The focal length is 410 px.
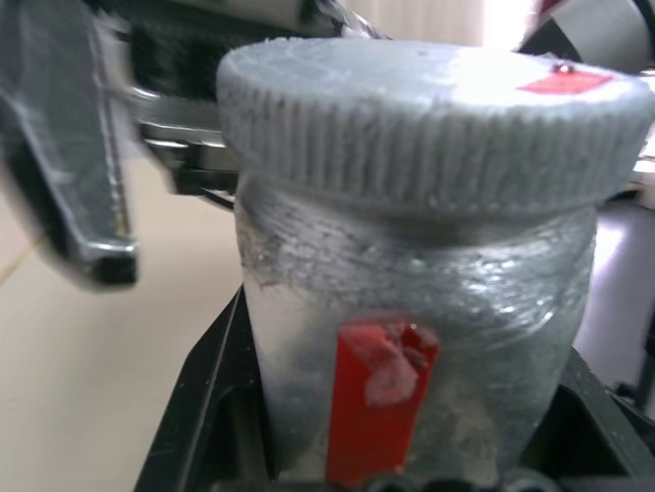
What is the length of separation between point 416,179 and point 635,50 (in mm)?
282

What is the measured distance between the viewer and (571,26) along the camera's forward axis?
252 millimetres

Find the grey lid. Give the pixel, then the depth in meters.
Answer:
(431, 98), 0.049 meters

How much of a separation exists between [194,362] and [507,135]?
54mm

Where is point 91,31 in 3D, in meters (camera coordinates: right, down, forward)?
(-0.037, -0.034, 0.063)

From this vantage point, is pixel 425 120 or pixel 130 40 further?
pixel 130 40

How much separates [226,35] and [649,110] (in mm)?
74

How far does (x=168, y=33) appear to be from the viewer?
0.244 ft

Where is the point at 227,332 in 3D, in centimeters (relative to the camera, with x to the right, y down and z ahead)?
(-1.6, 1.4, 6.6)

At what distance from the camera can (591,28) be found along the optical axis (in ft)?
0.808

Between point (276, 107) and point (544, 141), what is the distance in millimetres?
34

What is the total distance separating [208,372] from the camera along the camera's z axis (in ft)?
0.198

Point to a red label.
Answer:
(376, 395)

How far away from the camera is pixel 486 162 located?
49 mm

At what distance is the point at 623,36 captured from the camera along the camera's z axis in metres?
0.240

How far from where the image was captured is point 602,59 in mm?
247

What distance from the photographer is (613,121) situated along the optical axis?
5.0 centimetres

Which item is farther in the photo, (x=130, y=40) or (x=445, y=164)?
(x=130, y=40)

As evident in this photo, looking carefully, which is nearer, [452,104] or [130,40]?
[452,104]
